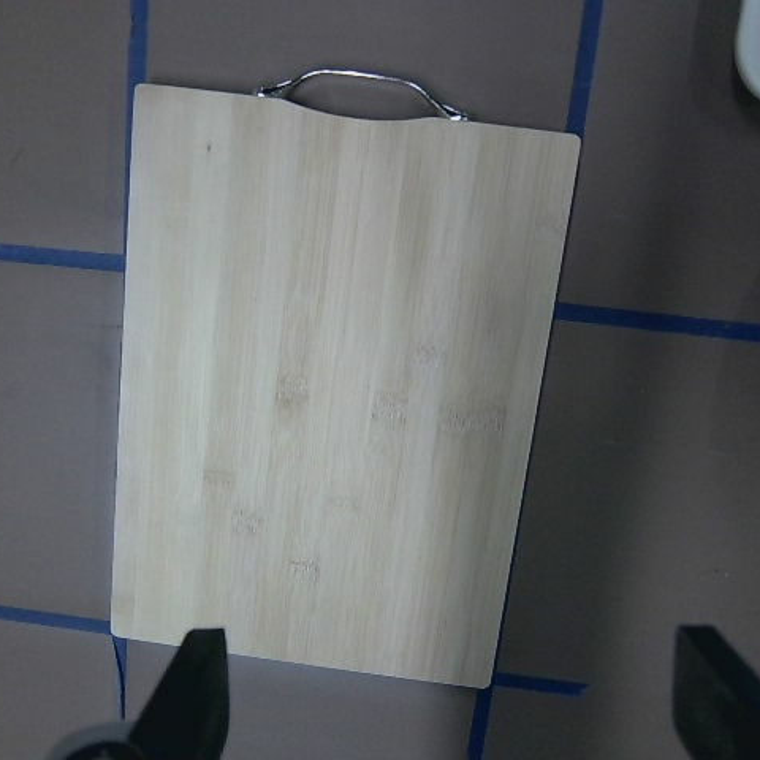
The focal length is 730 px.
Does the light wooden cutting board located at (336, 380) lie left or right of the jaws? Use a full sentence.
Measured against the claw, the light wooden cutting board located at (336, 380) lies left.
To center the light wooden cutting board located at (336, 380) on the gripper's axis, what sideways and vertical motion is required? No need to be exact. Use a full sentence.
The in-plane displacement from the gripper axis to the light wooden cutting board located at (336, 380) amounts to 0.04 m to the left and 0.03 m up.
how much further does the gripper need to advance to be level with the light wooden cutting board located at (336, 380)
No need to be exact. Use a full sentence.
The light wooden cutting board located at (336, 380) lies ahead of the gripper tips, along the gripper axis, by 0.27 m.
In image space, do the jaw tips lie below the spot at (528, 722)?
No.
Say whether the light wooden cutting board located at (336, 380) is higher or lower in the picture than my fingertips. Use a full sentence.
In the picture, the light wooden cutting board located at (336, 380) appears higher than the fingertips.
